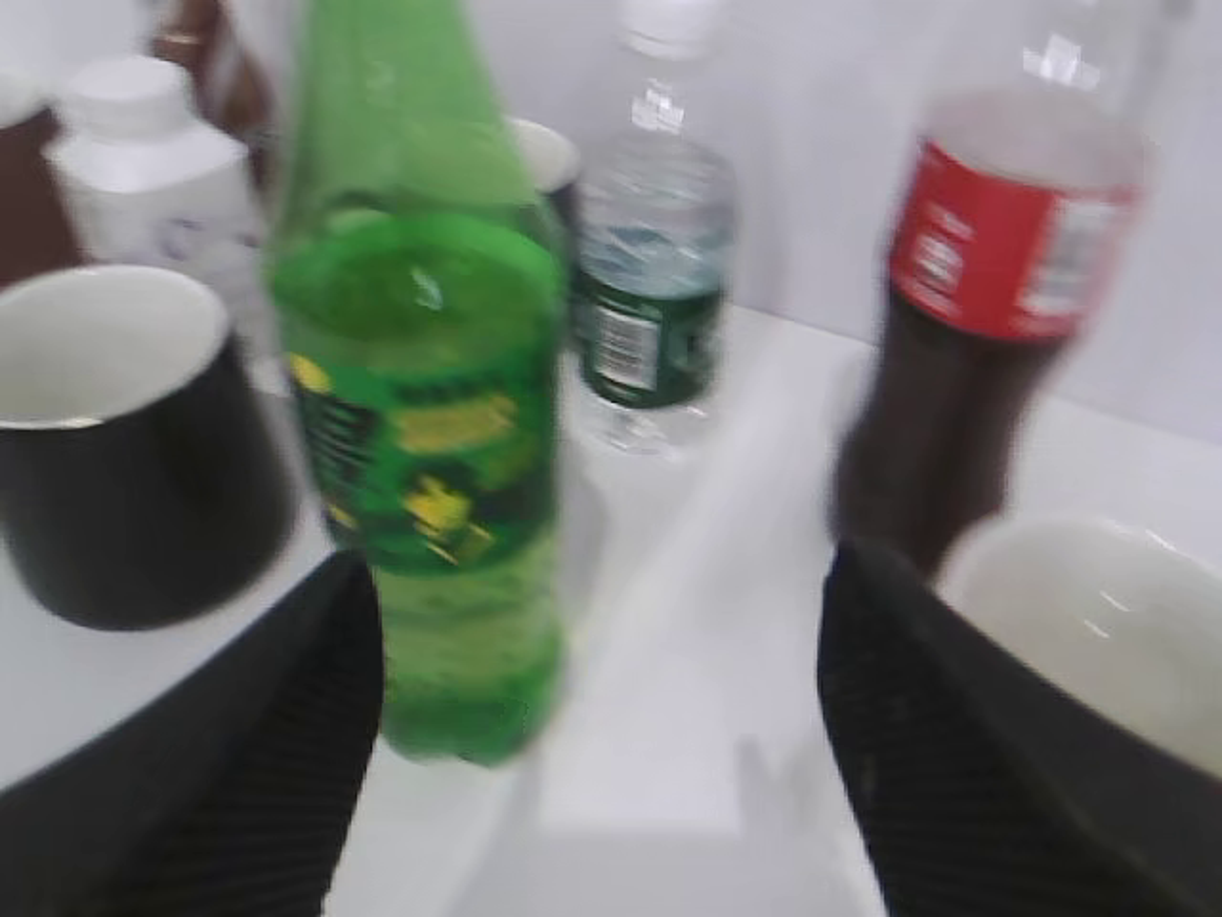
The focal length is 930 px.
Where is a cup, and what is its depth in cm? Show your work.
Location: (146, 501)
Opposite edges: (146, 268), (146, 627)
Size in pixels = 627 − 268 = 359 px
Physical size ≈ 11.3 cm
Distance = focal length × physical size / size in pixels = 930 × 11.3 / 359 = 29.3 cm
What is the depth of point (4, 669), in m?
0.28
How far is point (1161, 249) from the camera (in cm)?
35.6
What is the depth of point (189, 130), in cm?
35.4
